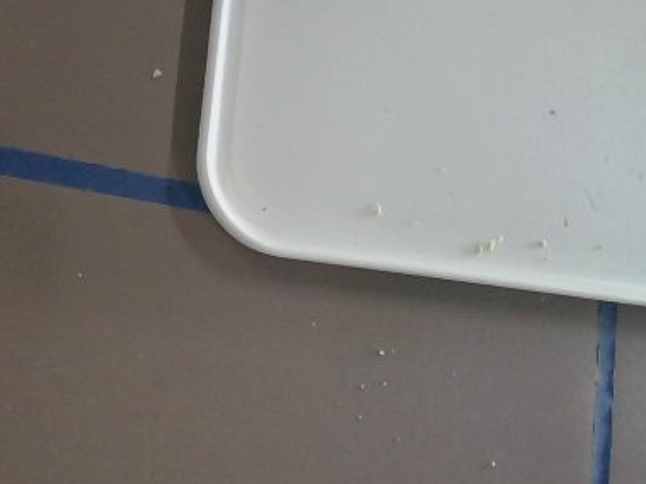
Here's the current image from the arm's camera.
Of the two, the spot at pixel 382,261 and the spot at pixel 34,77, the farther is the spot at pixel 382,261.
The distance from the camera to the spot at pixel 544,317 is 35 cm.
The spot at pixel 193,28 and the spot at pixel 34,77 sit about 6 cm from each other.
